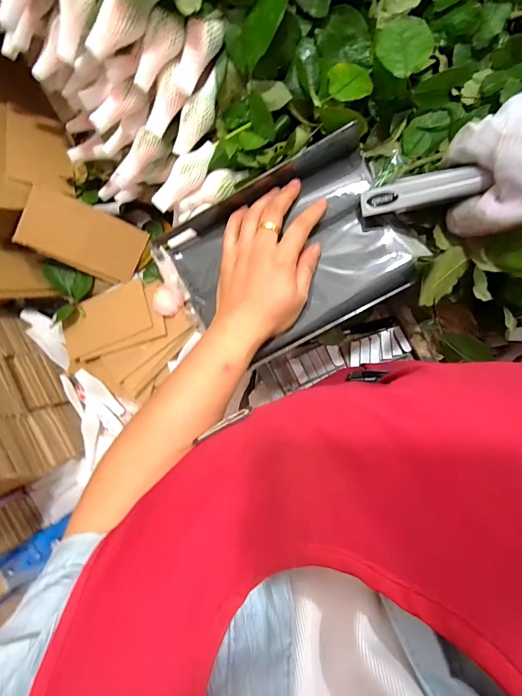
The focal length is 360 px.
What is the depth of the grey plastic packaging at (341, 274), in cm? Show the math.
Endpoints: (163, 280), (369, 167)
Physical size ≈ 23.6 cm
Apparent size = sqrt((369 - 163)^2 + (280 - 167)^2) = 235 px
Distance from the camera = focal length * physical size / apparent size = 360 * 23.6 / 235 = 36.2 cm
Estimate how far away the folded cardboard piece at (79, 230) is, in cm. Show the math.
Endpoints: (22, 211), (139, 261)
Physical size ≈ 18.2 cm
Apparent size = sqrt((139 - 22)^2 + (261 - 211)^2) = 127 px
Distance from the camera = focal length * physical size / apparent size = 360 * 18.2 / 127 = 51.6 cm
